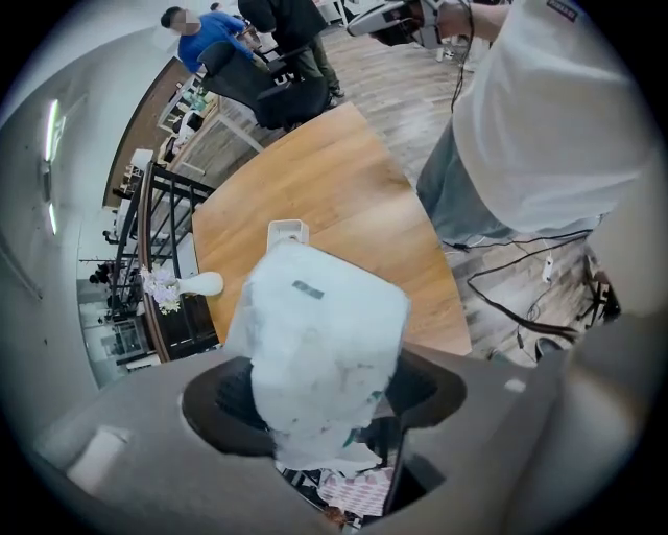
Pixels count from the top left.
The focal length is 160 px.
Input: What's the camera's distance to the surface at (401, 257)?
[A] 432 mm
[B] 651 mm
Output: [A]
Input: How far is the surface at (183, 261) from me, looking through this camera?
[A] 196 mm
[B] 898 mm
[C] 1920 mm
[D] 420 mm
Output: [C]
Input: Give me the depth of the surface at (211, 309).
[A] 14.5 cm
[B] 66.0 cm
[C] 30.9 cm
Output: [B]
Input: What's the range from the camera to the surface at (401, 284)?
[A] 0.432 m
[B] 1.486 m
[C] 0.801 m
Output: [A]
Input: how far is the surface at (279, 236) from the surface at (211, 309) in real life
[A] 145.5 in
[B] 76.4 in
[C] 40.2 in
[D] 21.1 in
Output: [D]
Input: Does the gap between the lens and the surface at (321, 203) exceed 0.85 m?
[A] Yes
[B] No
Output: [B]
